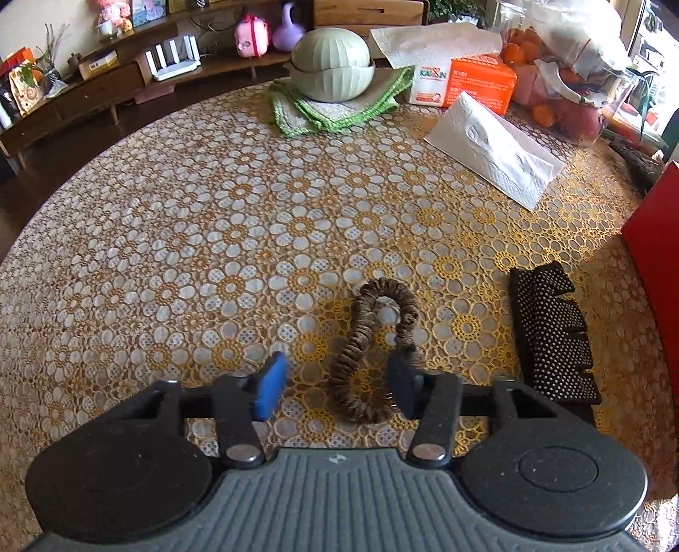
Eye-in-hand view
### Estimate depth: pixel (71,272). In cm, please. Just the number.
21.0

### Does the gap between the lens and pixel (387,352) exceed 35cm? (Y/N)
N.

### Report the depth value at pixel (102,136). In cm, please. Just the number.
117.9

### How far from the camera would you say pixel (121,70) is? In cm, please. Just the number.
99.2

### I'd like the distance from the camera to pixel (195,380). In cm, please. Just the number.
17.0

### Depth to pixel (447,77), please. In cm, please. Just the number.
28.3

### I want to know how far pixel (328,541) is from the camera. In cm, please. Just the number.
3.8

